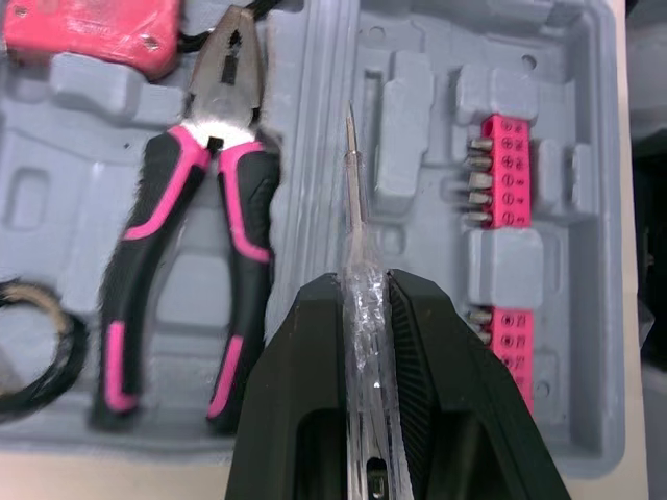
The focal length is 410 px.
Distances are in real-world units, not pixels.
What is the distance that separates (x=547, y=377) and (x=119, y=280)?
0.537 feet

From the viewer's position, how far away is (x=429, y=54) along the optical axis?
0.594ft

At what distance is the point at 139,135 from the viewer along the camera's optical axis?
15.2 centimetres

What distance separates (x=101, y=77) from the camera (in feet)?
0.49

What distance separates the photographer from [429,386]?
0.06m

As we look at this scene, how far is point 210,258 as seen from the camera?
15.0cm

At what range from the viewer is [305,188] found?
15.1 centimetres

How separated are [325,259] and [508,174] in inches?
3.18

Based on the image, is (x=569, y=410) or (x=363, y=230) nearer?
(x=363, y=230)

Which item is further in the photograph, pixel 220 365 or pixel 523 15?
pixel 523 15

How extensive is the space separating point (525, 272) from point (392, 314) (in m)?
0.09

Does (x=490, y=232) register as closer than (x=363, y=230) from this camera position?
No

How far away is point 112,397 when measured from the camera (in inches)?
5.21

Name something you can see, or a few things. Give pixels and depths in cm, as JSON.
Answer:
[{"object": "pliers", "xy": [245, 198], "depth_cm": 14.6}, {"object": "screwdriver", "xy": [355, 178], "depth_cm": 12.4}]

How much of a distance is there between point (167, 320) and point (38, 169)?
73mm

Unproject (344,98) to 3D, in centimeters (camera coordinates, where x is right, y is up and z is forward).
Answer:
(0.4, 5.9, 15.6)

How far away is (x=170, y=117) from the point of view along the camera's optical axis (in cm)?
15.3

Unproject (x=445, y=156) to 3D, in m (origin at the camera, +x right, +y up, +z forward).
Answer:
(0.045, 0.038, 0.166)
